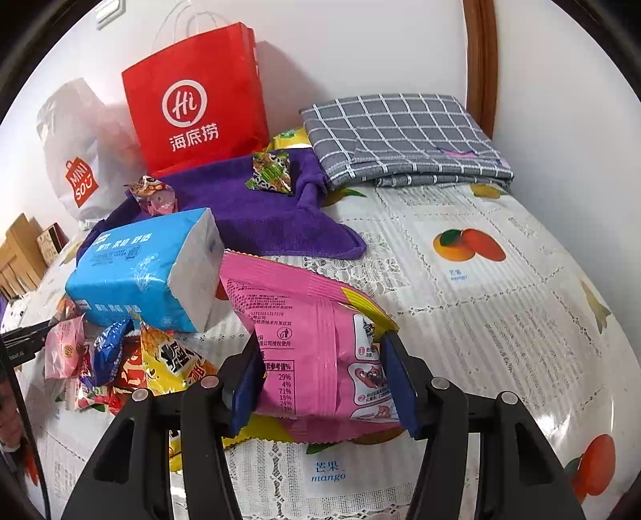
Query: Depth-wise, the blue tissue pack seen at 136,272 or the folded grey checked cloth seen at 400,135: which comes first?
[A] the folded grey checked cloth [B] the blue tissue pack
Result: [B]
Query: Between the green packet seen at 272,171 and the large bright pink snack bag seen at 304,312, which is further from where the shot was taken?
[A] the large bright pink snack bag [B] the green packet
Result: [B]
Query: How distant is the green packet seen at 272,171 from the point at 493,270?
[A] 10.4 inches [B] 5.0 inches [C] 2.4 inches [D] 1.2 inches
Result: [A]
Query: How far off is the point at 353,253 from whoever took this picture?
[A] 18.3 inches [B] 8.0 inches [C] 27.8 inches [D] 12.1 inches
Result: [B]
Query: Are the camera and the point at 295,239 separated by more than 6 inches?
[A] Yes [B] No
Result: [A]
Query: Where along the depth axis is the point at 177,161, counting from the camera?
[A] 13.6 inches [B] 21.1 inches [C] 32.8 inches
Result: [A]
